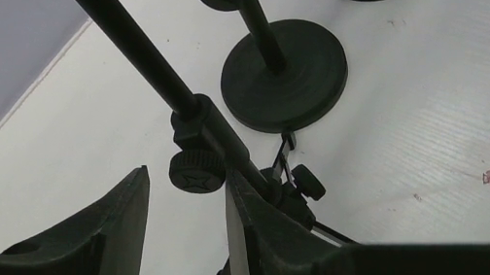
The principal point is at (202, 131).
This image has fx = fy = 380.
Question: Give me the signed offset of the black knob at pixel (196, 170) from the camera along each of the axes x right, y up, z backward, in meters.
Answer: (-0.002, -0.014, -0.143)

